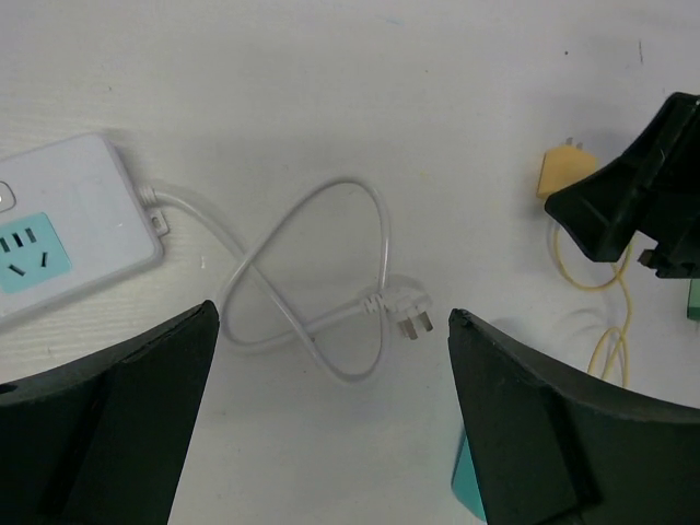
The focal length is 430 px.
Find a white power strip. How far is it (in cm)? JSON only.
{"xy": [77, 229], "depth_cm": 23.0}
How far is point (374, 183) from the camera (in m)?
0.323
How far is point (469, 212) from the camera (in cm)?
35.1
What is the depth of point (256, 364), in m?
0.290
